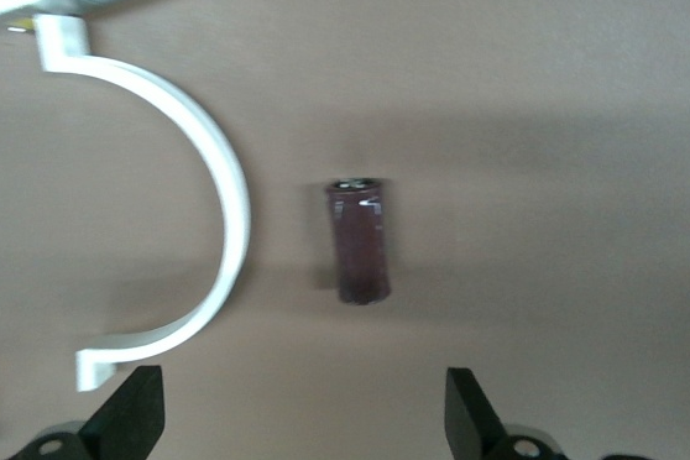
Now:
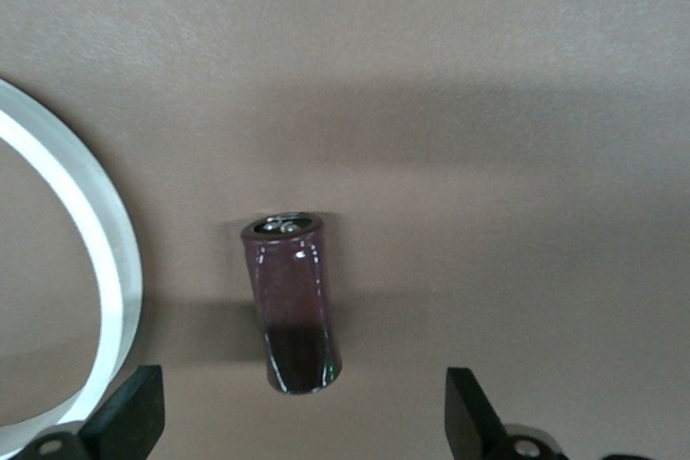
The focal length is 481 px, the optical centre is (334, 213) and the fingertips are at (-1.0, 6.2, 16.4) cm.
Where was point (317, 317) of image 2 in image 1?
[376, 251]
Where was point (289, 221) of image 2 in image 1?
[358, 181]
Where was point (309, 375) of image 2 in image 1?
[370, 291]
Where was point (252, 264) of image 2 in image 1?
[333, 209]
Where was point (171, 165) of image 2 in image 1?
[276, 143]
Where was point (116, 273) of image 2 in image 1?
[240, 213]
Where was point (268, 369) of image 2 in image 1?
[339, 289]
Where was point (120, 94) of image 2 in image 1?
[243, 91]
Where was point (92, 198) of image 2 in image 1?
[226, 161]
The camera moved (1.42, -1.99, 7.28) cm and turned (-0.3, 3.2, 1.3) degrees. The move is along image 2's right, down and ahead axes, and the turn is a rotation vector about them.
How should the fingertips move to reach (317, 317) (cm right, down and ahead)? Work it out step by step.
Same point in image 1: (376, 251)
Lens distortion: small
With the camera's turn undone = (376, 251) rotated by (0.3, -3.2, -1.3) degrees = (350, 248)
Disparity in y = 248 - 317 = -69 px
Pixels from centre = 248 - 213 = 35 px
Depth = (focal length * move down - pixels from centre * move ahead) / disparity = (481 * (-1.99) - 35 * 7.28) / (-69) = (-957.19 - 254.8) / (-69) = -1211.99 / (-69) = 17.6 cm
Right of the camera = (x - centre x) * depth / focal length = (317 - 334) * 17.6 / 481 = -0.6 cm
Down from the camera = (y - centre y) * depth / focal length = (317 - 213) * 17.6 / 481 = 3.8 cm
From the fingertips = (right, down, depth) - fingertips = (-0.6, 3.8, 17.6) - (-1.0, 6.2, 16.4) = (0.4, -2.4, 1.2) cm
Is that point where the fingertips would close? no
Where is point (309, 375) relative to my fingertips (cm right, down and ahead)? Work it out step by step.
Same point in image 1: (370, 291)
Lens distortion: small
With the camera's turn undone = (370, 291) rotated by (0.3, -3.2, -1.3) degrees = (345, 288)
Disparity in y = 288 - 375 = -87 px
Pixels from centre = 288 - 213 = 75 px
Depth = (focal length * move down - pixels from centre * move ahead) / disparity = (481 * (-1.99) - 75 * 7.28) / (-87) = (-957.19 - 546) / (-87) = -1503.19 / (-87) = 17.3 cm
Right of the camera = (x - centre x) * depth / focal length = (309 - 334) * 17.3 / 481 = -0.9 cm
Down from the camera = (y - centre y) * depth / focal length = (375 - 213) * 17.3 / 481 = 5.8 cm
From the fingertips = (right, down, depth) - fingertips = (-0.9, 5.8, 17.3) - (-1.0, 6.2, 16.4) = (0.1, -0.4, 0.9) cm
Is that point where the fingertips would close? maybe
